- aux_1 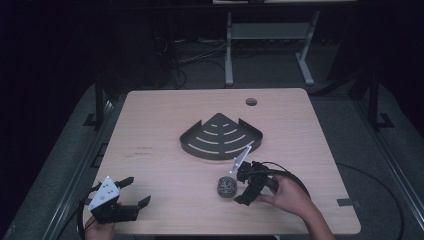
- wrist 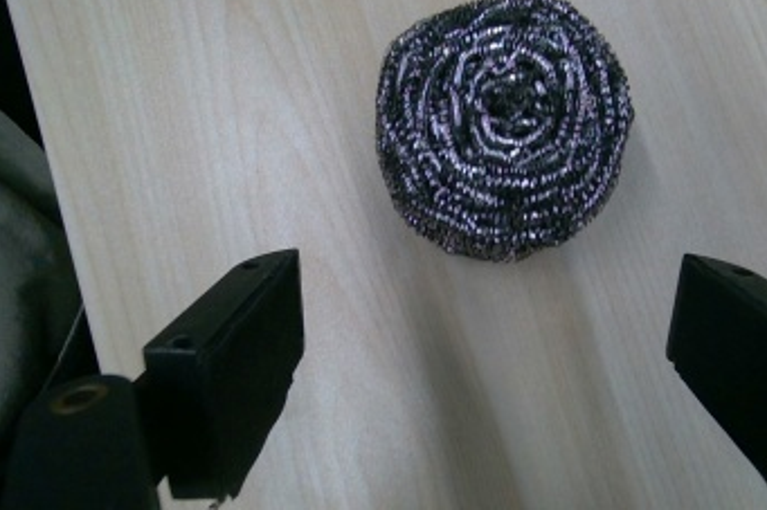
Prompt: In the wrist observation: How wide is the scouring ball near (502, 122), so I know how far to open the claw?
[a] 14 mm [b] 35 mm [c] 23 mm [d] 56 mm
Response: d

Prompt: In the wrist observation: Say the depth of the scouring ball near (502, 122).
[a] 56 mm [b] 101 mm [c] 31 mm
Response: b

